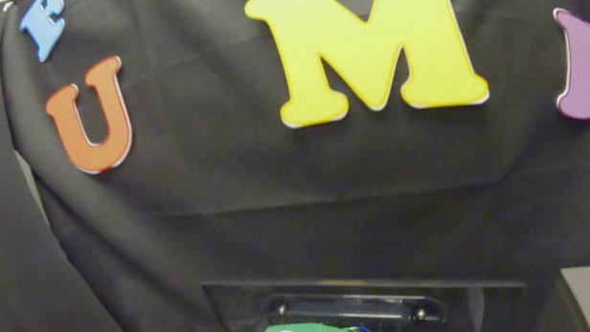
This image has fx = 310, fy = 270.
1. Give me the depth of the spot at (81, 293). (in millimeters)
691 millimeters.
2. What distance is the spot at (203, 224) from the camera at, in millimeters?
648 millimeters.
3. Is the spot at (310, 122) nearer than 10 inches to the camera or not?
No.
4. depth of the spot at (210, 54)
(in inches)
20.5 inches.
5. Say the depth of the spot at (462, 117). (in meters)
0.482 meters.
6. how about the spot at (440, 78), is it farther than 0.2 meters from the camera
Yes.
